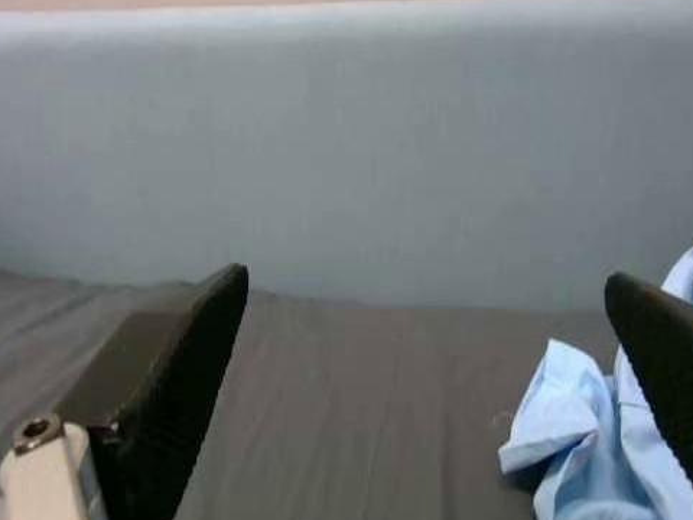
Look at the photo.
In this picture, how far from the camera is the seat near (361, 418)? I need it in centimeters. 53.8 centimeters
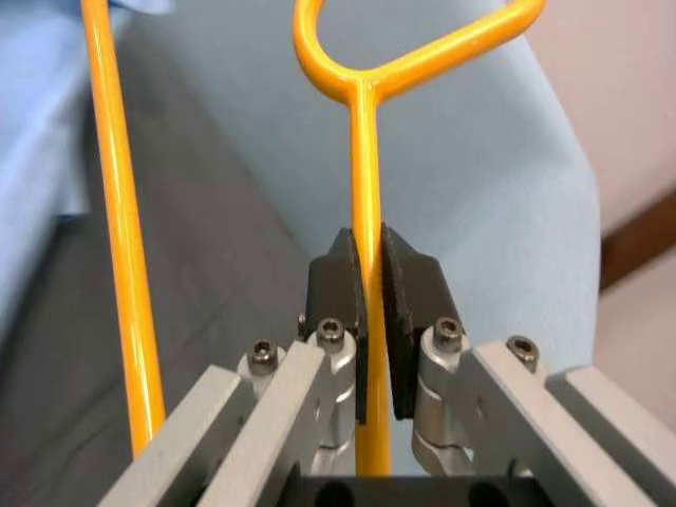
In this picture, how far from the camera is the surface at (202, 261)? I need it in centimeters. 37.2 centimeters
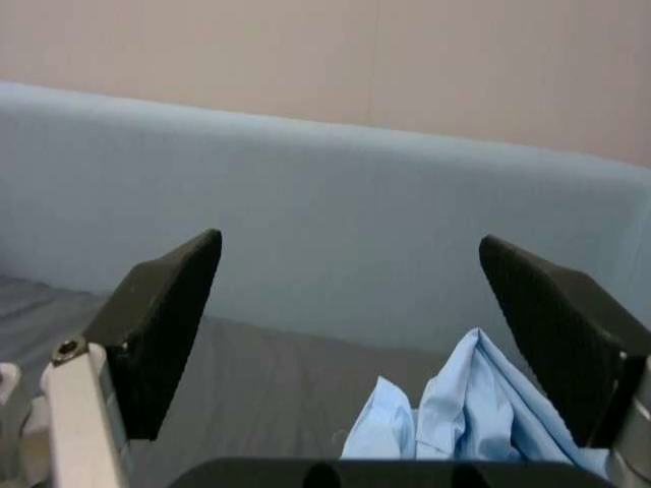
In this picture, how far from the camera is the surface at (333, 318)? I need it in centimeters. 81.8 centimeters
